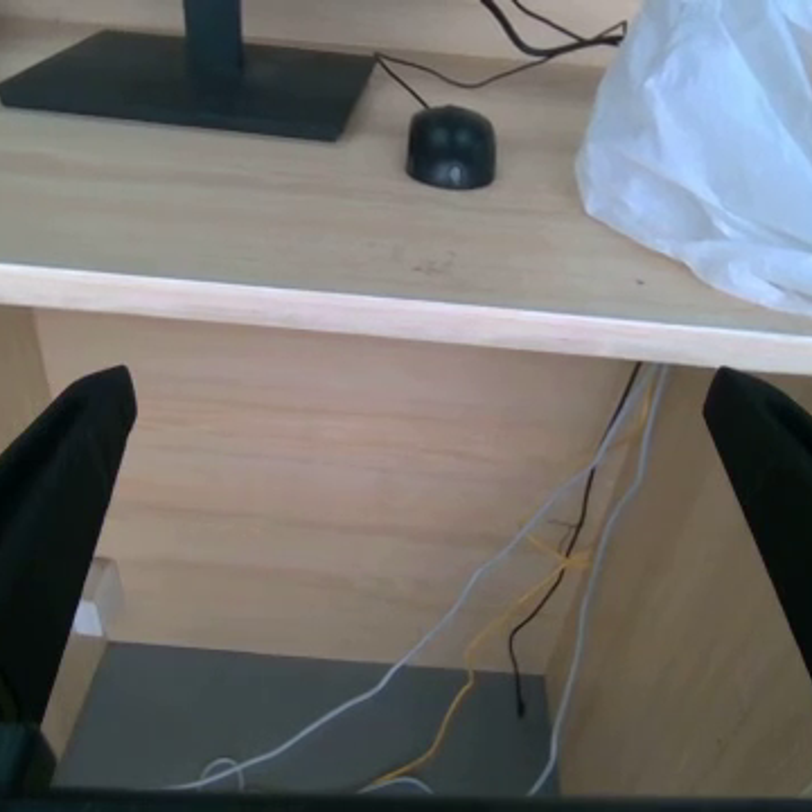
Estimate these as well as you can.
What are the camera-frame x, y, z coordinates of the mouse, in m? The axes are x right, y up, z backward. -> (0.045, 0.153, -0.396)
